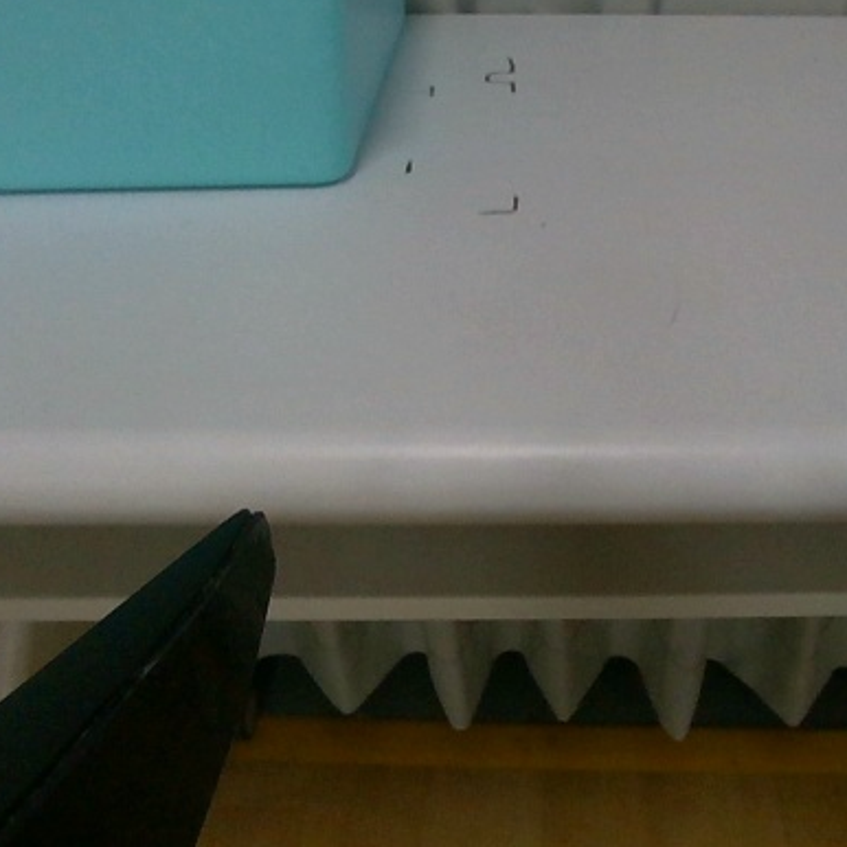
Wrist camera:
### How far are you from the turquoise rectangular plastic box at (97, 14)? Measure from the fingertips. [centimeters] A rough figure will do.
30 centimeters away.

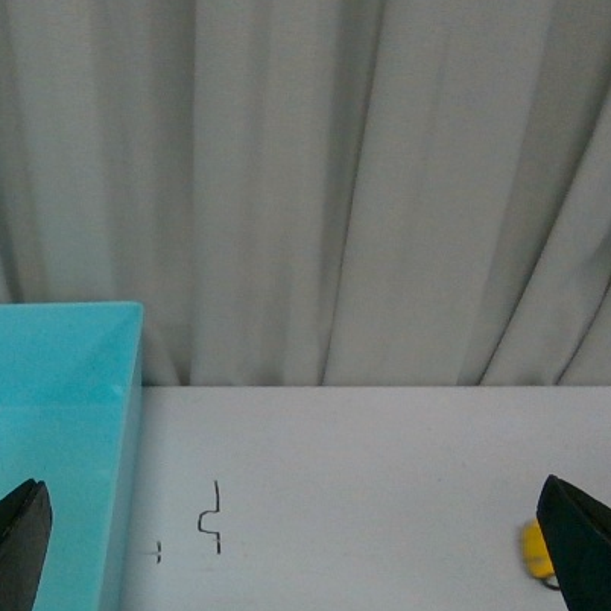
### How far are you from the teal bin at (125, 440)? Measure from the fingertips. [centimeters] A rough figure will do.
29 centimeters away.

